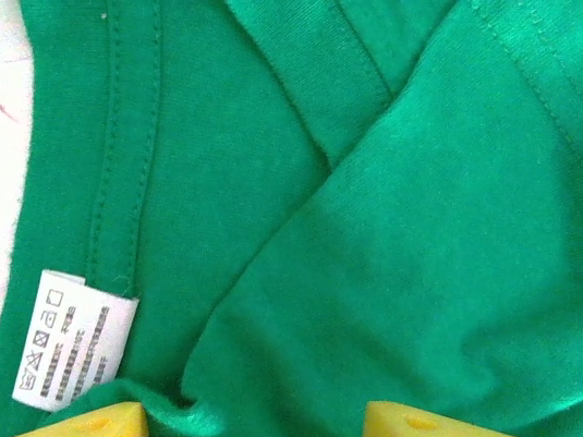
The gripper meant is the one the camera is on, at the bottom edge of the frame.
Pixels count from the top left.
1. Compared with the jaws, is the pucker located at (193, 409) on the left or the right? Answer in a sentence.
Relative to the end effector, the pucker located at (193, 409) falls on the left.
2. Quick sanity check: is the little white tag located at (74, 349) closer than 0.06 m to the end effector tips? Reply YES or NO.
YES
